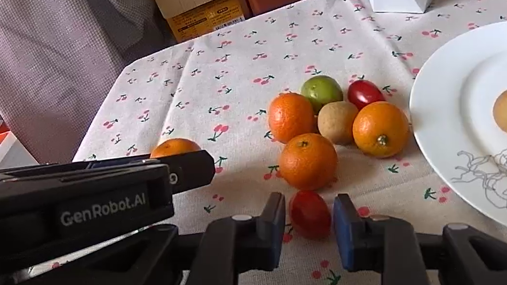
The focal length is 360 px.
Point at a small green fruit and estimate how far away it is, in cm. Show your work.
Location: (322, 90)
Endpoints: (308, 98), (337, 83)
Apparent size = sqrt((337 - 308)**2 + (98 - 83)**2) = 33 px
Real size ~ 2.1 cm
Distance from the camera = focal length * real size / apparent size = 360 * 2.1 / 33 = 22.9 cm
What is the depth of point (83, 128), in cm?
50.0
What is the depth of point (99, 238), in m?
0.086
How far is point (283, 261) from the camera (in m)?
0.162
